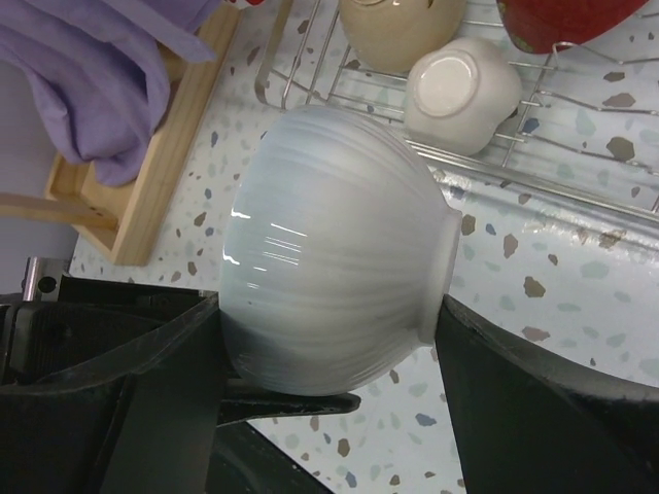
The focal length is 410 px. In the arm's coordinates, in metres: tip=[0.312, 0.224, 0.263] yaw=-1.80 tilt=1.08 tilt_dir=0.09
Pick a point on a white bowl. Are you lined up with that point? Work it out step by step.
White bowl: pixel (342, 232)
Where the gripper would land if lowered vertically: (333, 302)
Offset right in the image ≈ 0.019 m
Offset up in the image ≈ 0.021 m
Image right, in the arm's axes = (cos(yaw), sin(yaw)) = (cos(-1.80), sin(-1.80)) = (-0.227, -0.974)
Image up, in the arm's axes = (-sin(yaw), cos(yaw)) = (0.974, -0.227)
Move = offset right × image right + offset up × image up = 0.019 × (-0.227, -0.974) + 0.021 × (0.974, -0.227) = (0.016, -0.023) m
New position = tip + move = (0.312, 0.224) + (0.016, -0.023) = (0.328, 0.201) m
Length of the move = √(0.016² + (-0.023)²) = 0.028 m
Lined up (within 0.02 m)? 0.028 ≥ 0.02, so no
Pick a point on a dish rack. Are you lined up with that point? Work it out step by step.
Dish rack: pixel (578, 143)
Where the gripper would land if lowered vertically: (333, 302)
Offset right in the image ≈ 0.085 m
Offset up in the image ≈ 0.128 m
Image right, in the arm's axes = (cos(yaw), sin(yaw)) = (cos(-1.80), sin(-1.80)) = (-0.227, -0.974)
Image up, in the arm's axes = (-sin(yaw), cos(yaw)) = (0.974, -0.227)
Move = offset right × image right + offset up × image up = 0.085 × (-0.227, -0.974) + 0.128 × (0.974, -0.227) = (0.105, -0.112) m
New position = tip + move = (0.312, 0.224) + (0.105, -0.112) = (0.417, 0.112) m
Length of the move = √(0.105² + (-0.112)²) = 0.154 m
Lined up (within 0.02 m)? 0.154 ≥ 0.02, so no
